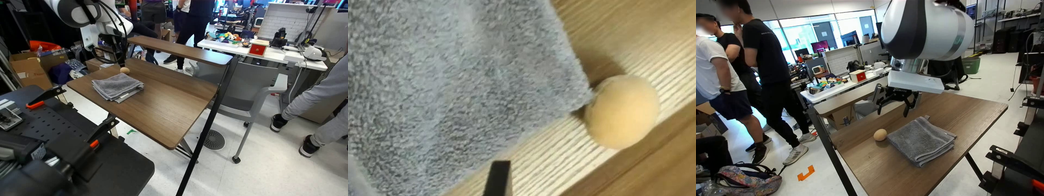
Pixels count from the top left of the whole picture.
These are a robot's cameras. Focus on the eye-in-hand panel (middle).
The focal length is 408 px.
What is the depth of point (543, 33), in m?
0.222
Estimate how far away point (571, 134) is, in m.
0.276
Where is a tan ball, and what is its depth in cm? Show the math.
Position in the image: (621, 112)
Edges: (592, 139), (649, 82)
Apparent size = √((649 - 592)² + (139 - 82)²) = 81 px
Actual size ≈ 5.1 cm
Depth = focal length × actual size / apparent size = 408 × 5.1 / 81 = 25.7 cm
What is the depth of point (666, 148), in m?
0.317
